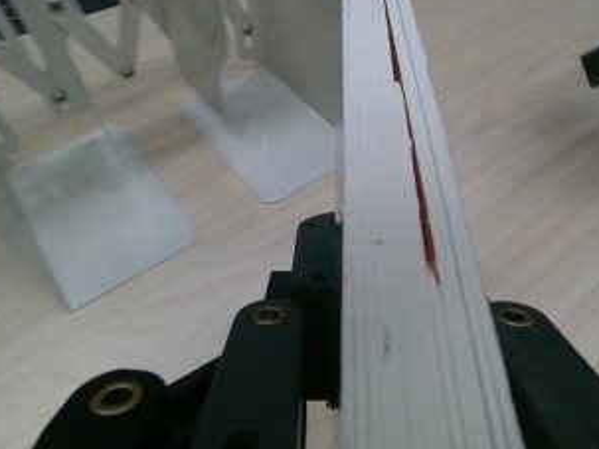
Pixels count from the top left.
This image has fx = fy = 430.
Between pixel (279, 18) and pixel (18, 273), which is nearer the lens?
(A) pixel (279, 18) (B) pixel (18, 273)
B
Between pixel (376, 309) and pixel (269, 212), which is nearer the lens?
(A) pixel (376, 309) (B) pixel (269, 212)
A
Between pixel (455, 48) and pixel (473, 220), which is nearer the lens?
(A) pixel (455, 48) (B) pixel (473, 220)
B
Estimate how far from the lens pixel (125, 145) is.
(A) 333 millimeters (B) 467 millimeters
A
how far is it pixel (376, 309) to pixel (455, 48)
(A) 104 millimeters (B) 789 millimeters (C) 401 millimeters (D) 204 millimeters
C
